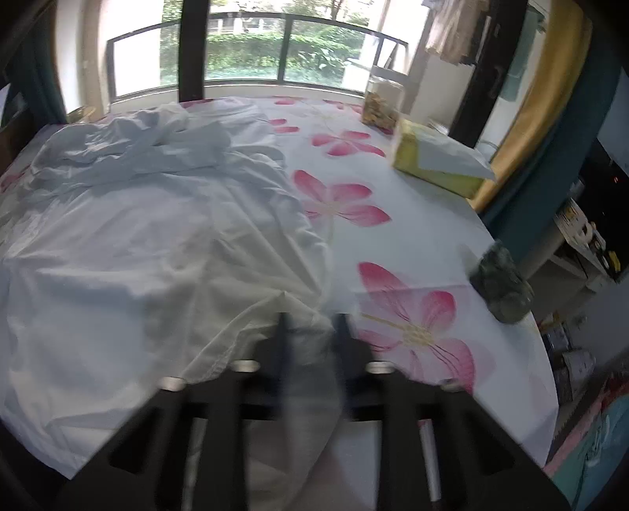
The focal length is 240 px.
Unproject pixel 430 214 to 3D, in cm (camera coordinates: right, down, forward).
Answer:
(11.5, -4.6, 21.4)

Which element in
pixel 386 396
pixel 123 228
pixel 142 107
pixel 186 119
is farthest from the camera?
pixel 142 107

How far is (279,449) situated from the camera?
0.088m

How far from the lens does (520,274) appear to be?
136 mm

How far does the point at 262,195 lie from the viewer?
0.190 m

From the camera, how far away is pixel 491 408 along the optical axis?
0.337 ft

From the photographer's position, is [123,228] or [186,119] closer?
[123,228]

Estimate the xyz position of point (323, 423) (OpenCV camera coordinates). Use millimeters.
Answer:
(5, 78, 97)

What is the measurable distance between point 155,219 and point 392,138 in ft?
1.123

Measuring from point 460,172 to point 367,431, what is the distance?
26.0 centimetres

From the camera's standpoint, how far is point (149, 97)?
48.87 inches

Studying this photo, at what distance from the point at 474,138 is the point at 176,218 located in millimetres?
859

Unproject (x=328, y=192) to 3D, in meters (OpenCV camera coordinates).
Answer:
(0.014, -0.061, 0.209)

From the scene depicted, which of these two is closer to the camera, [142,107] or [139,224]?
[139,224]

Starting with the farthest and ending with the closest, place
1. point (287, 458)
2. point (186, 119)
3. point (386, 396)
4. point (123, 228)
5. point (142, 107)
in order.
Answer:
1. point (142, 107)
2. point (186, 119)
3. point (123, 228)
4. point (287, 458)
5. point (386, 396)

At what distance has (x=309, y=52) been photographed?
1.356 metres

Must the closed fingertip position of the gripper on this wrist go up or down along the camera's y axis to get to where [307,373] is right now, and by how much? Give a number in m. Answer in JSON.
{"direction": "down", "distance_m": 0.020}

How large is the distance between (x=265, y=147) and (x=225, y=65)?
1.865 meters

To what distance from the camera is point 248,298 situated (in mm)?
132

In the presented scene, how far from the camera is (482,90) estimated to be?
457 mm

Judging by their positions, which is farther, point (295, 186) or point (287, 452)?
point (295, 186)

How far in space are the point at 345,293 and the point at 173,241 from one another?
124 millimetres

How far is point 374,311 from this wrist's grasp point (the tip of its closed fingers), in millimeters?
39

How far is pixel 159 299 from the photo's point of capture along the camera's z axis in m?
0.122

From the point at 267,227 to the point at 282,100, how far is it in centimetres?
37.5

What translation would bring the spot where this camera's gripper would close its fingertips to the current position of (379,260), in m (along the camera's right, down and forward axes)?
(0.046, -0.036, 0.037)

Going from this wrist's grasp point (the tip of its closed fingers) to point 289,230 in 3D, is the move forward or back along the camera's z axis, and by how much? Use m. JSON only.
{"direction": "forward", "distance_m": 0.041}
